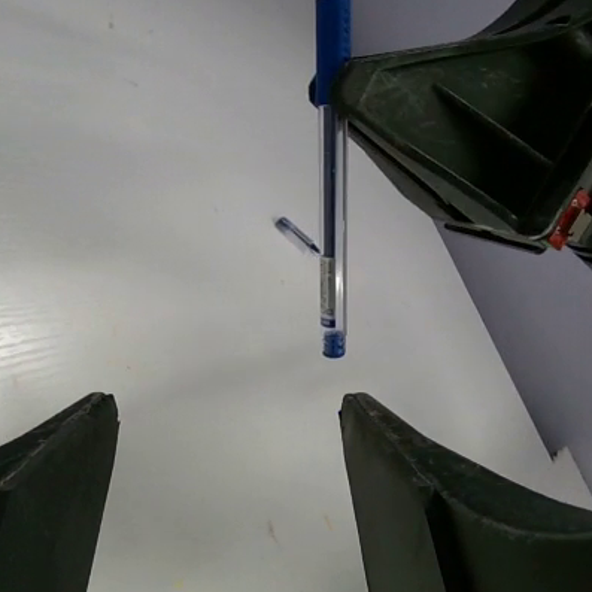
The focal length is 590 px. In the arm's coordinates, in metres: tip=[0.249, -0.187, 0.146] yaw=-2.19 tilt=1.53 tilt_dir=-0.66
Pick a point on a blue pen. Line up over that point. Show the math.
Blue pen: pixel (333, 6)
Spot straight below the gripper: (3, 530)
Offset right in the image ≈ -0.015 m (measured in the arm's xy plane; from this camera angle, the point appears right of the landing spot)
Offset up in the image ≈ 0.095 m
Image right, in the arm's axes = (cos(yaw), sin(yaw)) = (cos(-2.19), sin(-2.19)) = (-0.580, -0.814)
Image up, in the arm's axes = (-sin(yaw), cos(yaw)) = (0.814, -0.580)
Move = offset right × image right + offset up × image up = -0.015 × (-0.580, -0.814) + 0.095 × (0.814, -0.580) = (0.086, -0.043) m
Target = tip + move = (0.249, -0.187) + (0.086, -0.043) = (0.335, -0.230) m
Length of the move = √(0.086² + (-0.043)²) = 0.096 m
Lined up before moving (within 0.02 m)? 0.096 ≥ 0.02, so no
